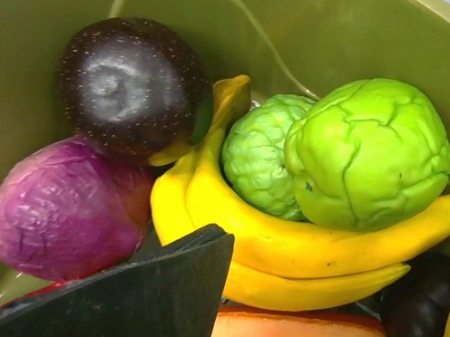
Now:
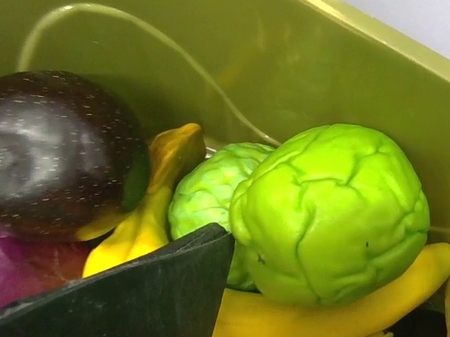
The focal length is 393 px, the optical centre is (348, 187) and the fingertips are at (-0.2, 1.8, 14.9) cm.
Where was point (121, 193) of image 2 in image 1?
[193, 125]
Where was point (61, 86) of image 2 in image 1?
[151, 31]
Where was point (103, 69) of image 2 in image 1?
[176, 20]
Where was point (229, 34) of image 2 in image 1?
out of view
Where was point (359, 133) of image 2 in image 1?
[398, 86]
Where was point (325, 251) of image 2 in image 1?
[366, 177]
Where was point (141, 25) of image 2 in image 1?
out of view
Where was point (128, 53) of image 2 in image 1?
[198, 7]
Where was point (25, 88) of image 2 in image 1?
[124, 30]
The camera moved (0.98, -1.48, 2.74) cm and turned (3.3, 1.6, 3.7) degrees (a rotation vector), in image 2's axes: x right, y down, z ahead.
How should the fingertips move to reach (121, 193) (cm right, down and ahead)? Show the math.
In image 1: (193, 125)
Lens distortion: small
With the camera's turn undone = (193, 125) rotated by (-3.3, -1.6, -3.7) degrees = (178, 158)
Parallax in x = 178 − 121 = 57 px
Pixels from centre = 178 − 348 = -170 px
Depth = (focal length × move right − pixels from centre × move ahead) / parallax = (393 × 0.98 − (-170) × 2.74) / 57 = (385.14 − (-465.8)) / 57 = 850.94 / 57 = 14.9 cm
Right of the camera = (x − centre x) × depth / focal length = (121 − 348) × 14.9 / 393 = -8.6 cm
Down from the camera = (y − centre y) × depth / focal length = (193 − 187) × 14.9 / 393 = 0.2 cm
From the fingertips = (right, down, depth) − fingertips = (-8.6, 0.2, 14.9) − (-0.2, 1.8, 14.9) = (-8.4, -1.6, 0.0) cm
If I closed now, would that point be between the fingertips? no
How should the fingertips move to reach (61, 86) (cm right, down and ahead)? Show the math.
In image 1: (151, 31)
Lens distortion: small
With the camera's turn undone = (151, 31) rotated by (-3.3, -1.6, -3.7) degrees = (132, 68)
Parallax in x = 132 − 61 = 71 px
Pixels from centre = 132 − 348 = -216 px
Depth = (focal length × move right − pixels from centre × move ahead) / parallax = (393 × 0.98 − (-216) × 2.74) / 71 = (385.14 − (-591.84)) / 71 = 976.98 / 71 = 13.8 cm
Right of the camera = (x − centre x) × depth / focal length = (61 − 348) × 13.8 / 393 = -10.1 cm
Down from the camera = (y − centre y) × depth / focal length = (86 − 187) × 13.8 / 393 = -3.5 cm
From the fingertips = (right, down, depth) − fingertips = (-10.1, -3.5, 13.8) − (-0.2, 1.8, 14.9) = (-9.9, -5.3, -1.1) cm
If I closed now, would that point be between the fingertips? no
